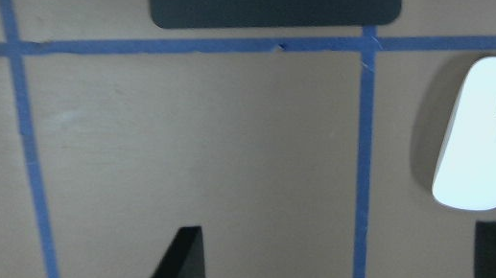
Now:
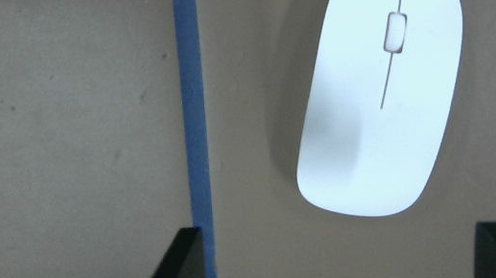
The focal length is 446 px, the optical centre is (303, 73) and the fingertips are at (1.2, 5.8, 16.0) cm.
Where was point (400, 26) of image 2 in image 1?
out of view
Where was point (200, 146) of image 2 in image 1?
[366, 164]
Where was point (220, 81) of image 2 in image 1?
[383, 124]
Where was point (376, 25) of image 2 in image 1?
[494, 98]
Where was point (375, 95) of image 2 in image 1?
[490, 139]
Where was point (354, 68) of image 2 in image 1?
[479, 123]
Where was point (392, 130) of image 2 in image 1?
out of view
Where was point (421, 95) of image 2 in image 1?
out of view
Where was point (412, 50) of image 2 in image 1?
out of view
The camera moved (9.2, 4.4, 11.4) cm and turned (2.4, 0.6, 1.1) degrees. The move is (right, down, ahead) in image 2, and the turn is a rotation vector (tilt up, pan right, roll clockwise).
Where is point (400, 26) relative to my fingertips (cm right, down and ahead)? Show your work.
In image 1: out of view, so can't triangulate
Estimated depth ≈ 17.4 cm
Right of the camera = (x - centre x) * depth / focal length = (400 - 303) * 17.4 / 446 = 3.8 cm
Down from the camera = (y - centre y) * depth / focal length = (26 - 73) * 17.4 / 446 = -1.8 cm
Offset = (right, down, depth) - fingertips = (3.8, -1.8, 17.4) - (1.2, 5.8, 16.0) = (2.6, -7.6, 1.4) cm
Between the fingers? no
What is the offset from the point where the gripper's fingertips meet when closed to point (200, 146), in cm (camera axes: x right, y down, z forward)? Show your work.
In image 1: (366, 164)
Lens distortion: small
Without the rotation = (366, 164) rotated by (-2.4, -0.6, -1.1) degrees = (364, 182)
Shift in x = 364 - 200 = 164 px
Pixels from centre = 364 - 303 = 61 px
Depth = (focal length * move right - pixels from centre * move ahead) / shift = (446 * 9.2 - 61 * 11.4) / 164 = (4103.2 - 695.4) / 164 = 3407.8 / 164 = 20.8 cm
Right of the camera = (x - centre x) * depth / focal length = (200 - 303) * 20.8 / 446 = -4.8 cm
Down from the camera = (y - centre y) * depth / focal length = (146 - 73) * 20.8 / 446 = 3.4 cm
Offset = (right, down, depth) - fingertips = (-4.8, 3.4, 20.8) - (1.2, 5.8, 16.0) = (-6.0, -2.4, 4.8) cm
Between the fingers? no
